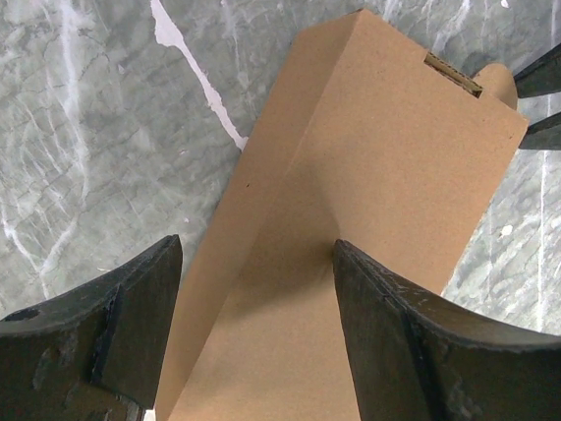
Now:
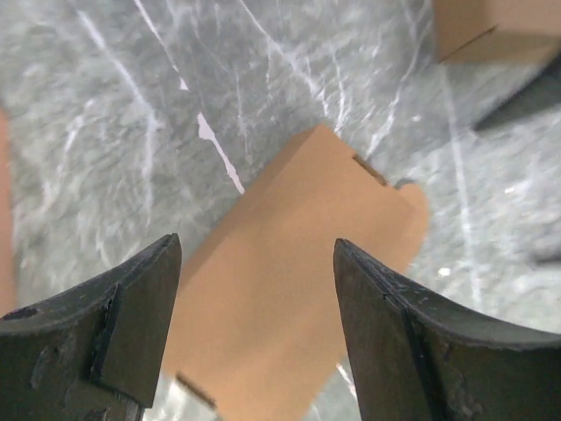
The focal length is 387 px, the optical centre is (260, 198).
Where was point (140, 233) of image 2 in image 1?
[74, 207]
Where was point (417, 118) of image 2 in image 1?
[505, 3]
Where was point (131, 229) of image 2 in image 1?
[58, 202]
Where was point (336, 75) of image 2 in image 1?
out of view
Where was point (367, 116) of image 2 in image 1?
[432, 0]
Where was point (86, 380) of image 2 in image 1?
on the gripper
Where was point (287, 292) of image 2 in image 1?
[312, 310]
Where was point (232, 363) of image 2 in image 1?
[231, 414]
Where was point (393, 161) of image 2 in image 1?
hidden
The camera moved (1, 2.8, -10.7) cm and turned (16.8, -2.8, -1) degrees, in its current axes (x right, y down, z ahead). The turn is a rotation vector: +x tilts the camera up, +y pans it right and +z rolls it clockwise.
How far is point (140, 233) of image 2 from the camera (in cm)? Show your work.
In image 1: (74, 207)
Lens distortion: small
With the camera's turn undone = (74, 207) rotated by (-16.8, 2.8, 1) degrees = (87, 320)
Shift in y = 320 − 233 = 87 px
Pixels from centre = 320 − 198 = 122 px
Depth = (focal length × move down − pixels from centre × move ahead) ÷ shift = (387 × 2.8 − 122 × (-10.7)) ÷ 87 = (1083.6 − (-1305.4)) ÷ 87 = 2389 ÷ 87 = 27.5 cm
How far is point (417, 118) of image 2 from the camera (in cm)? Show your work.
In image 1: (505, 3)
Lens distortion: small
With the camera's turn undone = (505, 3) rotated by (-16.8, 2.8, 1) degrees = (510, 130)
Shift in x = 510 − 417 = 93 px
Pixels from centre = 510 − 260 = 250 px
Depth = (focal length × move right − pixels from centre × move ahead) ÷ shift = (387 × 1 − 250 × (-10.7)) ÷ 93 = (387 − (-2675)) ÷ 93 = 3062 ÷ 93 = 32.9 cm
